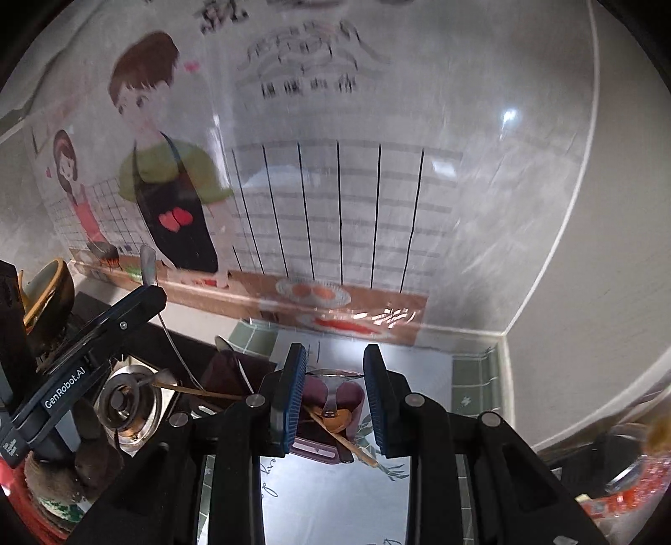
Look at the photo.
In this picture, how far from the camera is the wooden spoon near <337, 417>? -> 23.6 centimetres
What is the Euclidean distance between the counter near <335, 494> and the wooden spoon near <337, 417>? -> 13.8 centimetres
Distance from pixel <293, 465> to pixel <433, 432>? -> 31.0 centimetres
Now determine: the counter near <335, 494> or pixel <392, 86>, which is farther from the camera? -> the counter near <335, 494>
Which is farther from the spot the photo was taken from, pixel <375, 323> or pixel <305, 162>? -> pixel <375, 323>
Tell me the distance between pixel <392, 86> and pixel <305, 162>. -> 12.0 centimetres
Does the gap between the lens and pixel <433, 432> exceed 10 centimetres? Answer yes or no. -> no
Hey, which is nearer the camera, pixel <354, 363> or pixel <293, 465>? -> pixel <293, 465>
